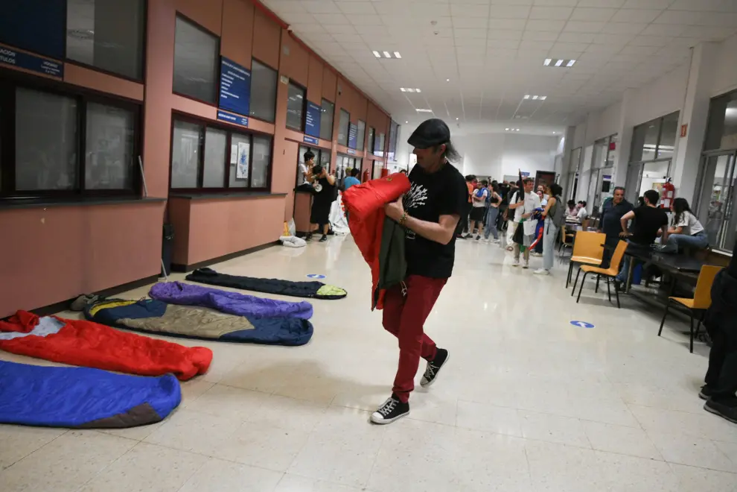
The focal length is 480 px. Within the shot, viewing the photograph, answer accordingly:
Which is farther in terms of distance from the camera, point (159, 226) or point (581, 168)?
point (581, 168)

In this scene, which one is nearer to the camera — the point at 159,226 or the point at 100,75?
the point at 100,75

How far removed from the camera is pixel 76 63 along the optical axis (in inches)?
157

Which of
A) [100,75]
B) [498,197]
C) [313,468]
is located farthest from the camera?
[498,197]

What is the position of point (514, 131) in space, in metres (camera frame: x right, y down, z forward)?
(6.49, -5.07, 21.11)

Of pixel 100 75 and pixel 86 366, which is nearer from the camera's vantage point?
pixel 86 366

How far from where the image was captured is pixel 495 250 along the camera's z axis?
10.1m

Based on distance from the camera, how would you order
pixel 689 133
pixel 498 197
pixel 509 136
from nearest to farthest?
pixel 689 133, pixel 498 197, pixel 509 136

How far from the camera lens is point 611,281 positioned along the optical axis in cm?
733

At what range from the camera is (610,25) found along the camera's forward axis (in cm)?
679

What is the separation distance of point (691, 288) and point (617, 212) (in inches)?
61.2

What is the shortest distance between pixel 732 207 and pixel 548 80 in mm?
5047

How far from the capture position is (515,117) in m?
16.5

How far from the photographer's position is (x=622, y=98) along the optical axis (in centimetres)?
1140

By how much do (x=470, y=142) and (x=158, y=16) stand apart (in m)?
19.4

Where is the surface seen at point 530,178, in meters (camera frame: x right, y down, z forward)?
(2.62, -1.09, 7.71)

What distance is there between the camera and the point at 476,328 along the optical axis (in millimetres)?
4473

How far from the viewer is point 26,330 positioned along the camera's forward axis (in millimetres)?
3229

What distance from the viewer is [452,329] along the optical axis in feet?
14.4

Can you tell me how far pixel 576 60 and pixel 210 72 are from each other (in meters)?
6.46

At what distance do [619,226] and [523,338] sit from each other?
4.31 meters

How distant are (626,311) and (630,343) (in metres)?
1.41

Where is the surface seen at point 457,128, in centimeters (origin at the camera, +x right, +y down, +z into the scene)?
(391, -516, 2094)
